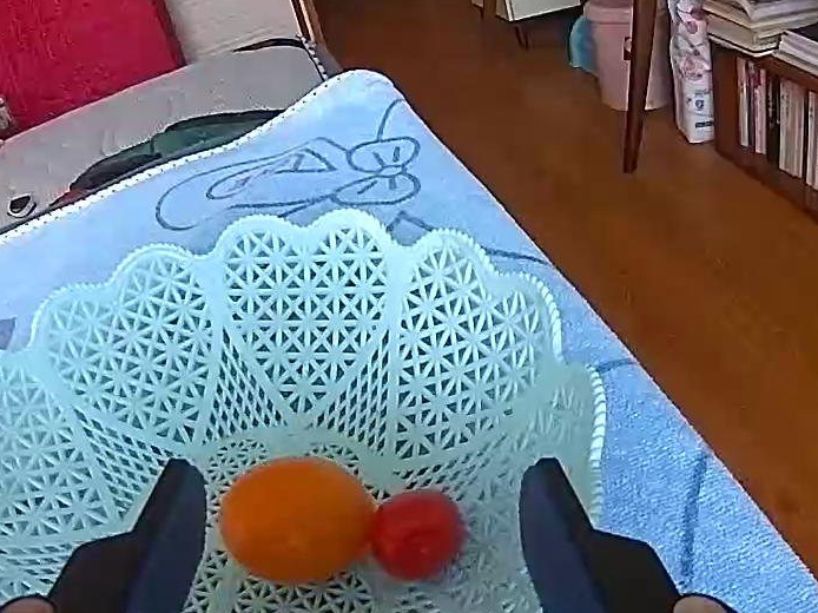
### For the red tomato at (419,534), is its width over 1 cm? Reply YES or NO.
YES

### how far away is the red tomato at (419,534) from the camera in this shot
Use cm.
Approx. 18.8 cm

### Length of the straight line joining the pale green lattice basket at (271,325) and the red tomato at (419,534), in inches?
Approx. 4.3 in

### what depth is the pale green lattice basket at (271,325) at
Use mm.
Approx. 271 mm

